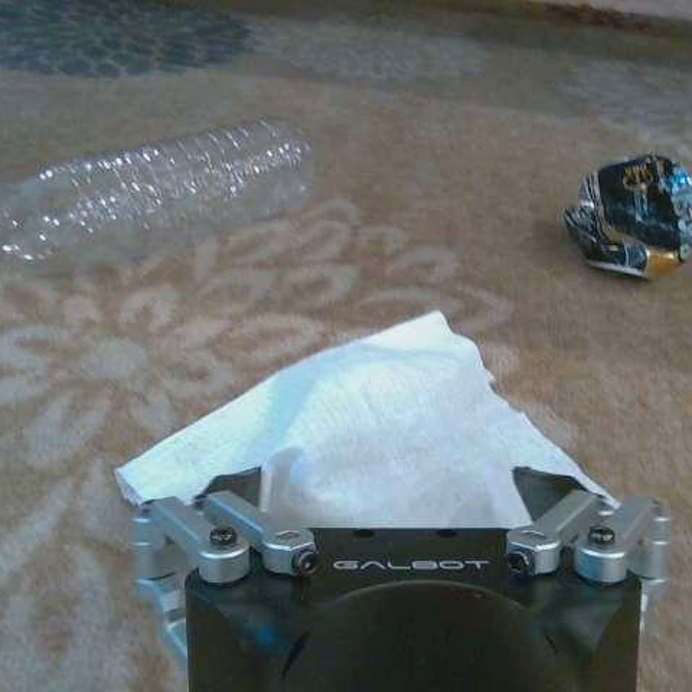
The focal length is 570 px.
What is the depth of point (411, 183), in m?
0.469
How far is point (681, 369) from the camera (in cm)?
32.1
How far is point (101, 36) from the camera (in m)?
0.705
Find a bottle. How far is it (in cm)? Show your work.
Pixel: (134, 202)
Opposite edges: (105, 155), (127, 256)
Span in the image = √((127 - 105)² + (256 - 155)²) = 103 px
Real span ≈ 6.1 cm
Distance = focal length · real span / span in the image = 570 · 6.1 / 103 = 33.8 cm
